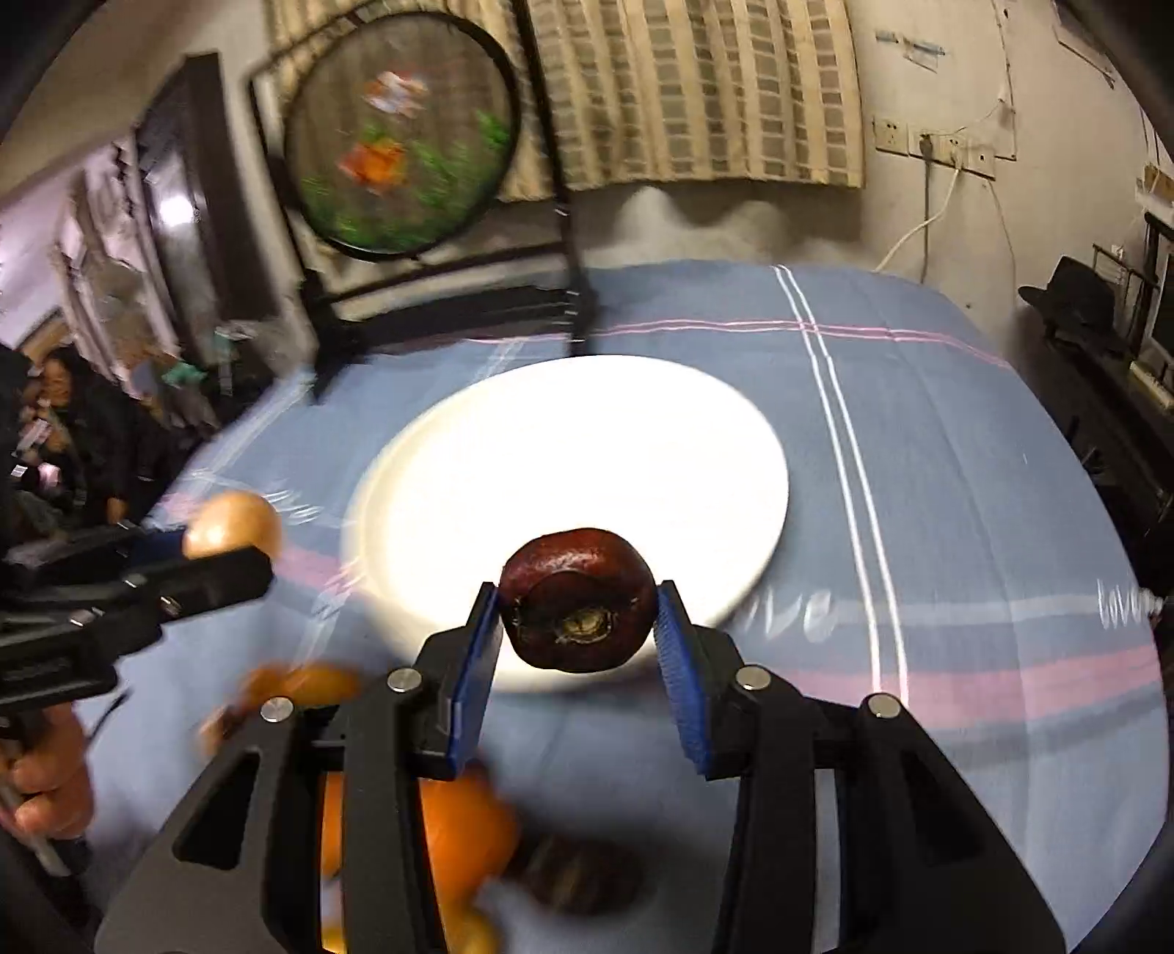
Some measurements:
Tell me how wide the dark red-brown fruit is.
4 centimeters.

